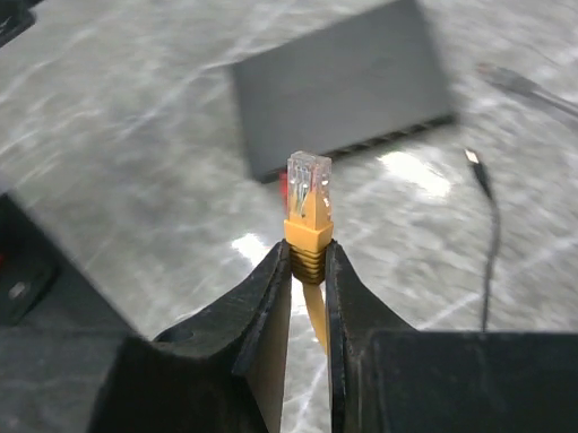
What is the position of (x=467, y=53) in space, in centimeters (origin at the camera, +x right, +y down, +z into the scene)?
(13.3, -12.1, 31.6)

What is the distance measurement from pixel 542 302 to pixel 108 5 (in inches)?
18.95

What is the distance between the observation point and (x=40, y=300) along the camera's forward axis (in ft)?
1.427

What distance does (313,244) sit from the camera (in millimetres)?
135

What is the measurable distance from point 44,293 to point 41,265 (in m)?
0.026

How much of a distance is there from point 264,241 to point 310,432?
144 mm

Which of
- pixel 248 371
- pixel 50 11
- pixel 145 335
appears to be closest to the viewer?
pixel 248 371

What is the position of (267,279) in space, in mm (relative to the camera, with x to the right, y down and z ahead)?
(-5, 15, 109)

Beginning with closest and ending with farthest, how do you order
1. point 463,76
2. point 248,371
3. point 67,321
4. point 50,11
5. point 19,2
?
point 248,371, point 19,2, point 463,76, point 67,321, point 50,11

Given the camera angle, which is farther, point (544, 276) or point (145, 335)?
point (145, 335)

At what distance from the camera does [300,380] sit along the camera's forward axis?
33.3 centimetres

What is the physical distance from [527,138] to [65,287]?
0.412 metres

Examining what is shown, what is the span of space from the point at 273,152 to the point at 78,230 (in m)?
0.217

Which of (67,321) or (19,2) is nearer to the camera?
(19,2)

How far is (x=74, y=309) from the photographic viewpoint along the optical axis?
42.0 centimetres

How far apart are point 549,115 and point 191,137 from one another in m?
0.286

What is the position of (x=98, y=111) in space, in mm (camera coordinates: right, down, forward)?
(-185, -103, 445)

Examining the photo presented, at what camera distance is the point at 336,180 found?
0.342 meters

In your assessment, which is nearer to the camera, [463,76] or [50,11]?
[463,76]

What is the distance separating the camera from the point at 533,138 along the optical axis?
292 mm

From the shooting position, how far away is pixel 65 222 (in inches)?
17.38

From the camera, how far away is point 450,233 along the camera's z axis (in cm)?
30.5

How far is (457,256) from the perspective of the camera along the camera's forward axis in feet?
0.988
